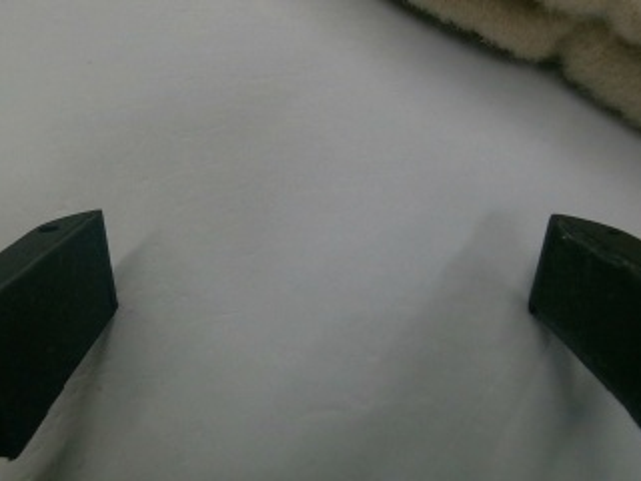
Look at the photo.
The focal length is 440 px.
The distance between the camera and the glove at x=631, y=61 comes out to 0.116 m.
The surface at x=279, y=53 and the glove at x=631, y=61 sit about 0.094 m from each other.
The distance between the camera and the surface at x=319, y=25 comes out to 0.134 m.
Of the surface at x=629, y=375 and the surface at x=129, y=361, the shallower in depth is the surface at x=629, y=375.
